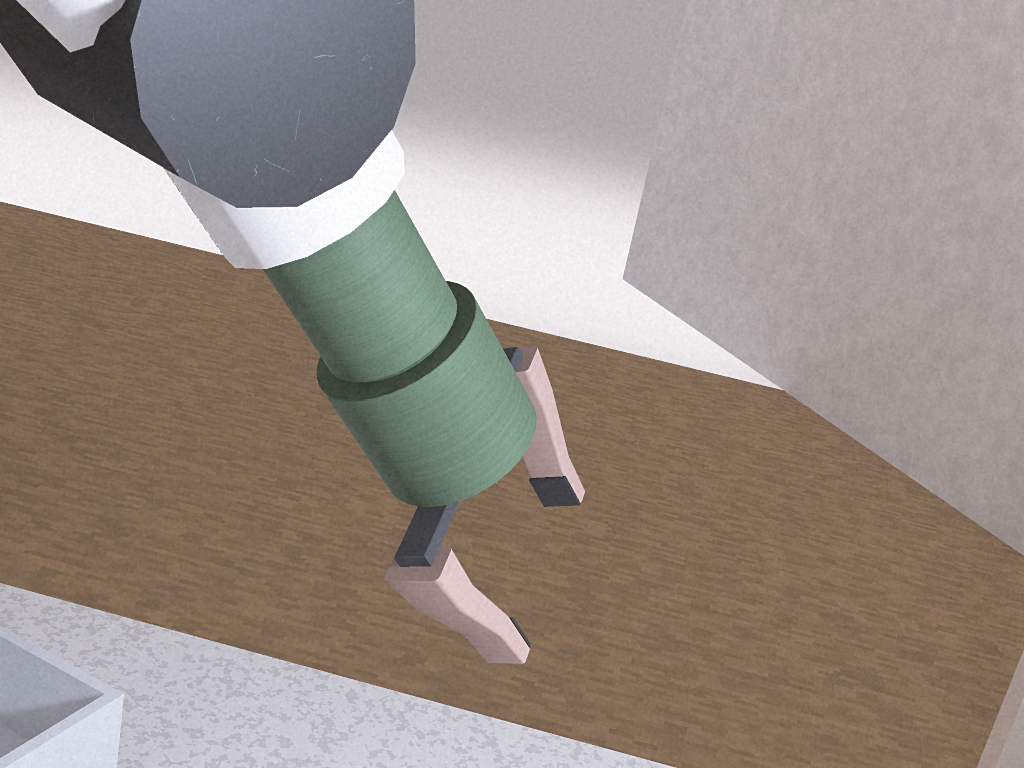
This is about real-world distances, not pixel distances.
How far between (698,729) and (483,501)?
1053 mm

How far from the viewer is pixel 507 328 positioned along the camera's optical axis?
5.035m

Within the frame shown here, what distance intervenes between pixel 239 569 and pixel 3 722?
2.076 metres

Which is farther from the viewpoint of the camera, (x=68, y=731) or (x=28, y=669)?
(x=28, y=669)

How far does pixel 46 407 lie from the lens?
3531 mm

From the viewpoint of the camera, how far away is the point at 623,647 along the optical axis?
2932mm

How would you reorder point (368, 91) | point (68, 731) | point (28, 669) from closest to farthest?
1. point (368, 91)
2. point (68, 731)
3. point (28, 669)

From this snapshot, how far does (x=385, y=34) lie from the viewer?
0.360 meters

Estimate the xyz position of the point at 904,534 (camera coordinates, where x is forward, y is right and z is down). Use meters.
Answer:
(3.873, 1.240, 0.476)

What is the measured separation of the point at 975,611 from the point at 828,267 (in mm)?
1691

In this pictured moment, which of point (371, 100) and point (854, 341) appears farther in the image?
point (854, 341)

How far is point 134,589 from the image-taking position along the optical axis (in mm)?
2760

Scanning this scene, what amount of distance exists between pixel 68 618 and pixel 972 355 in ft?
11.946

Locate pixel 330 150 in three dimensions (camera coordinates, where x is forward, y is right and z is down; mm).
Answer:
(363, -54, -69)

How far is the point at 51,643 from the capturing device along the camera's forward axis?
98.1 centimetres

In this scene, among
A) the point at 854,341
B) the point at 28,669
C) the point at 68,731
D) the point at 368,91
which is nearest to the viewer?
the point at 368,91

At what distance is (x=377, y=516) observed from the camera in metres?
3.305

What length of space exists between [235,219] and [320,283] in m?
0.037

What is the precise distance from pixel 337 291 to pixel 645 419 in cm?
400.8

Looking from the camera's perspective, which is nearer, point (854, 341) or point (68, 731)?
point (68, 731)

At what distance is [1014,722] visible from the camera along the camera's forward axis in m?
2.363

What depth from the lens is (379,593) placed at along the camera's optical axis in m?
2.945

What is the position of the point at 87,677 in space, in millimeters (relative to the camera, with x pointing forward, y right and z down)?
(832, -288, 199)
